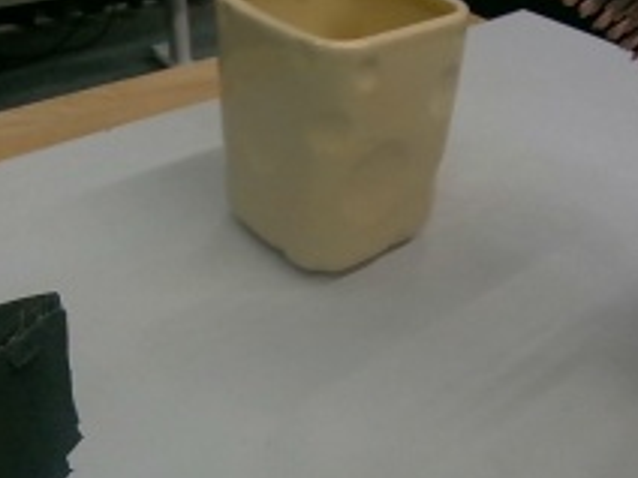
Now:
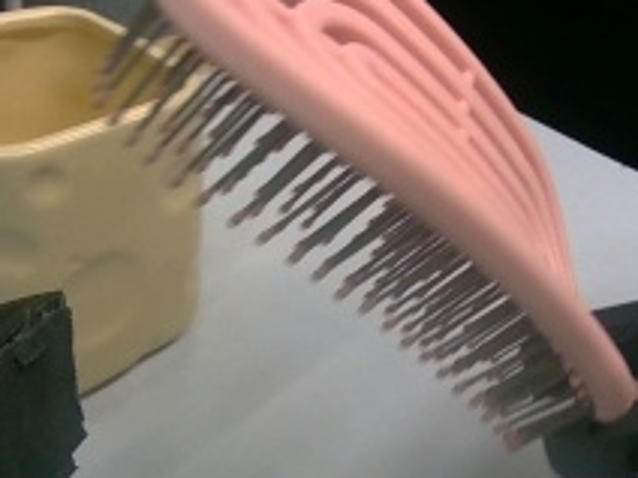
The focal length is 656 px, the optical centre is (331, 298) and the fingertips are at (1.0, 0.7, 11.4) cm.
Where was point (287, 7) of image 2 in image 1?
out of view
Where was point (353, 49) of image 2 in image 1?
out of view
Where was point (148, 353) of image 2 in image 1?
[393, 245]
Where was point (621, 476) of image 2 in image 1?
out of view
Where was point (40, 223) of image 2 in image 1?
[356, 106]
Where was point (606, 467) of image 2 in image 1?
out of view
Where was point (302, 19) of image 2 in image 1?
out of view
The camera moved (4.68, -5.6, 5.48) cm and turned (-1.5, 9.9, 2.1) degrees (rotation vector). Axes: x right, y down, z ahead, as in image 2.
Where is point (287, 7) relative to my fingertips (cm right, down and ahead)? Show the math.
Match in image 1: out of view, so can't triangulate
Depth ≈ 9.9 cm
Right of the camera = (x - centre x) * depth / focal length = (287 - 331) * 9.9 / 656 = -0.7 cm
Down from the camera = (y - centre y) * depth / focal length = (7 - 298) * 9.9 / 656 = -4.4 cm
Offset = (right, down, depth) - fingertips = (-0.7, -4.4, 9.9) - (1.0, 0.7, 11.4) = (-1.7, -5.1, -1.5) cm
Between the fingers? no
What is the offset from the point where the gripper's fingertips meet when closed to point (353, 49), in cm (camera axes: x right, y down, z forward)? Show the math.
Match in image 1: out of view, so can't triangulate
Depth ≈ 10.6 cm
Right of the camera = (x - centre x) * depth / focal length = (353 - 331) * 10.6 / 656 = 0.4 cm
Down from the camera = (y - centre y) * depth / focal length = (49 - 298) * 10.6 / 656 = -4.0 cm
Offset = (right, down, depth) - fingertips = (0.4, -4.0, 10.6) - (1.0, 0.7, 11.4) = (-0.6, -4.7, -0.8) cm
Between the fingers? no
